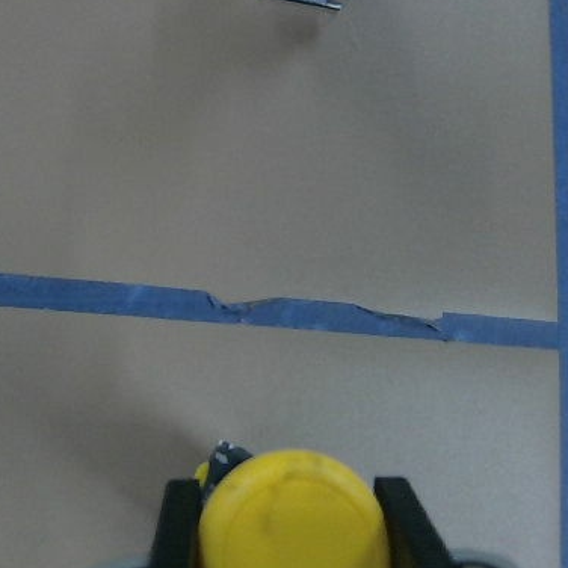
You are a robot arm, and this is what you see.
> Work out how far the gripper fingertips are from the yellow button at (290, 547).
2.3 cm.
